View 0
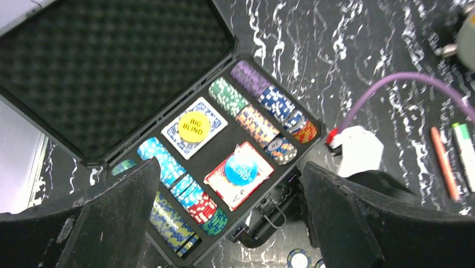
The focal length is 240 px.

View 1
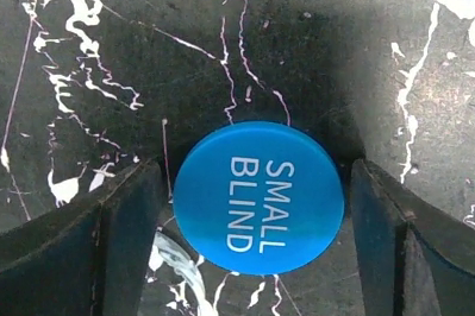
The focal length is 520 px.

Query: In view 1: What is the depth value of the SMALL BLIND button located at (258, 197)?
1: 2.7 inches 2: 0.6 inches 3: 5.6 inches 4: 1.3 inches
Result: 3
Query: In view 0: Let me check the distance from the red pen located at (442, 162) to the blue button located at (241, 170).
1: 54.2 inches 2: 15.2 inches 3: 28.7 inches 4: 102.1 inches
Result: 2
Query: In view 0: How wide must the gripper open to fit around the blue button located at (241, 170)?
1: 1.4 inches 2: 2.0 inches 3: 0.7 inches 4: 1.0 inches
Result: 2
